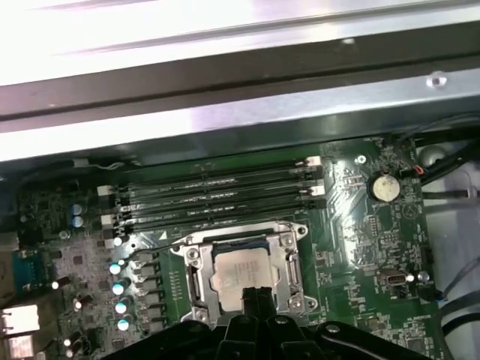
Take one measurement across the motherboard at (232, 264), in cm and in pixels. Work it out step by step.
Actual size ≈ 30.7 cm
Opposite edges: (15, 284), (429, 246)
Apparent size = √((429 - 15)² + (284 - 246)²) = 416 px
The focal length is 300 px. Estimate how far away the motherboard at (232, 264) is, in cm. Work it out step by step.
Depth = focal length · actual size / apparent size = 300 · 30.7 / 416 = 22.1 cm
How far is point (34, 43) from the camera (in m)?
0.238
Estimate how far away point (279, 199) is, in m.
0.222
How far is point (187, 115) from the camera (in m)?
0.073
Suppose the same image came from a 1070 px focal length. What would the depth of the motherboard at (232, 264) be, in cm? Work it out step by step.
Depth = focal length · actual size / apparent size = 1070 · 30.7 / 416 = 79.0 cm
